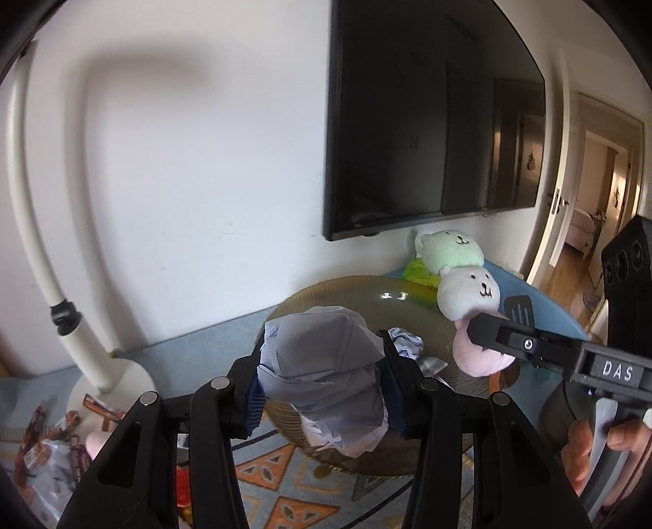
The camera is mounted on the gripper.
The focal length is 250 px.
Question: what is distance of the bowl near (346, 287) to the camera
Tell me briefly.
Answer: The z-distance from the camera to the bowl near (346, 287) is 36.2 centimeters.

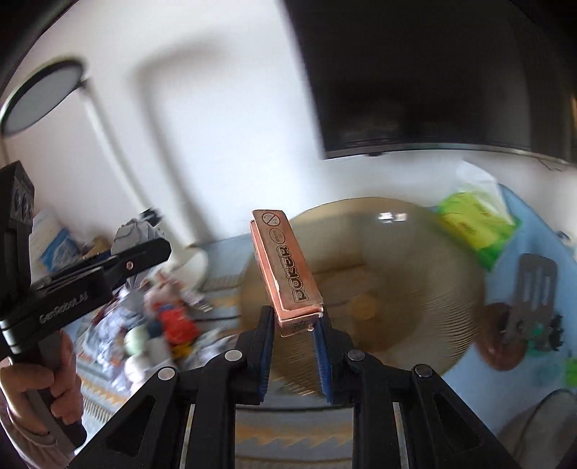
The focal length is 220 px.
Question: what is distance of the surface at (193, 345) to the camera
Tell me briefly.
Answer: The z-distance from the camera to the surface at (193, 345) is 27.8 centimeters.

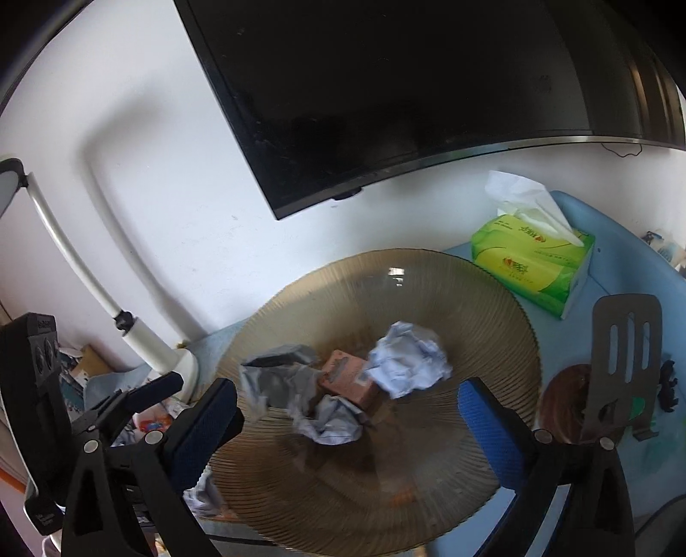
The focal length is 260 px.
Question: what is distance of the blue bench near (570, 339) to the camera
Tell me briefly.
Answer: The z-distance from the camera to the blue bench near (570, 339) is 19.8 centimeters.

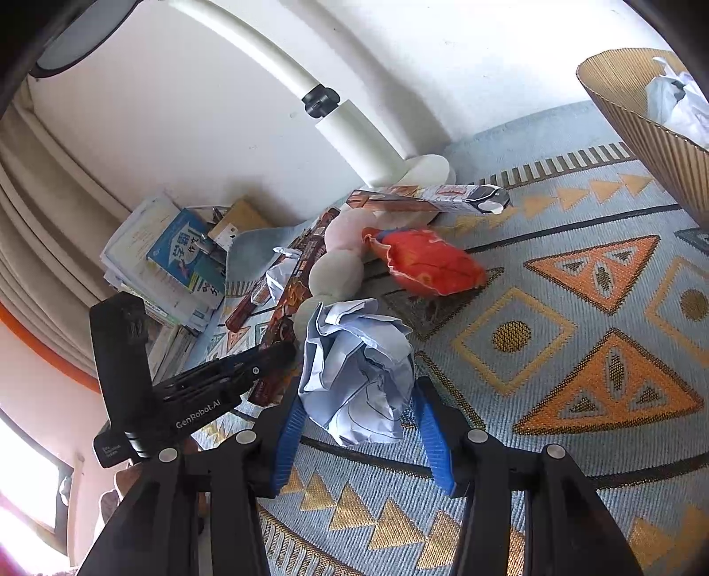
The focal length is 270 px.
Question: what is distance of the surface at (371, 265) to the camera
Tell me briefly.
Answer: The z-distance from the camera to the surface at (371, 265) is 22.0 centimeters.

